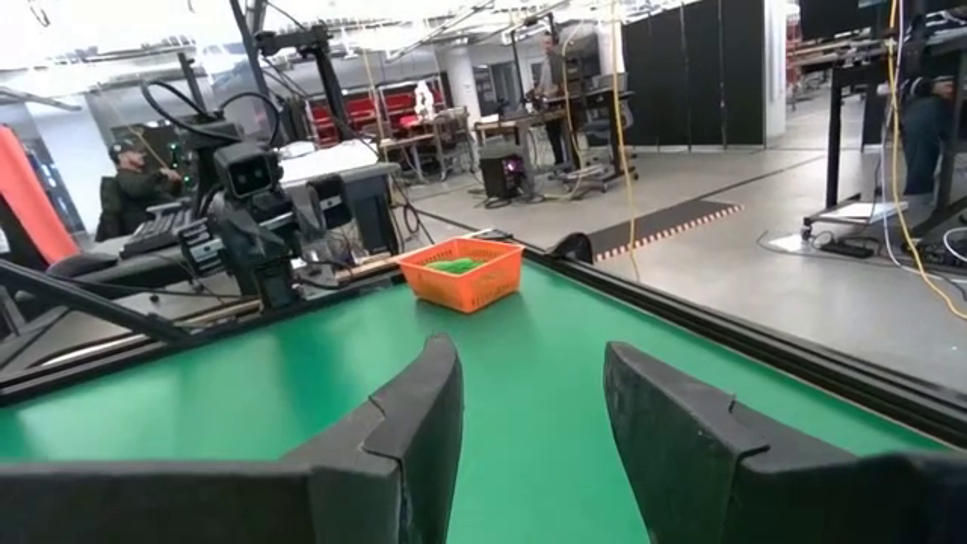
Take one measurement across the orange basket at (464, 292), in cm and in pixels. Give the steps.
Real size ~ 15.7 cm
Edges: (405, 275), (520, 275)
Size in pixels = 520 - 405 = 115 px
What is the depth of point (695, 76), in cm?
548.7
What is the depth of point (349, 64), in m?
5.316
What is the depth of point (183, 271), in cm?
103.2
